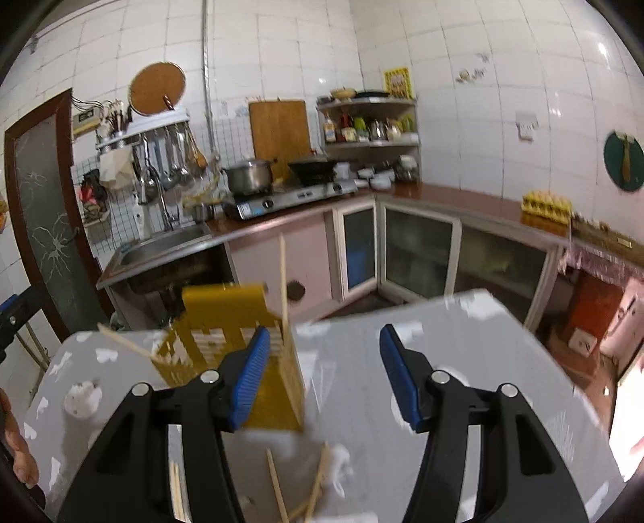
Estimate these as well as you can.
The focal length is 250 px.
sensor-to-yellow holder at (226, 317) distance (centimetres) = 26.6
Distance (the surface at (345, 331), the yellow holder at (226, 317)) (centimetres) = 21.0
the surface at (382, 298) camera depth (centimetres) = 167.4
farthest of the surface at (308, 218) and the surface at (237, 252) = surface at (308, 218)
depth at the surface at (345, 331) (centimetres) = 40.5
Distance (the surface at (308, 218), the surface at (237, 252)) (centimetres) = 40.7
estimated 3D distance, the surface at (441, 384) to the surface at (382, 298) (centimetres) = 166.1
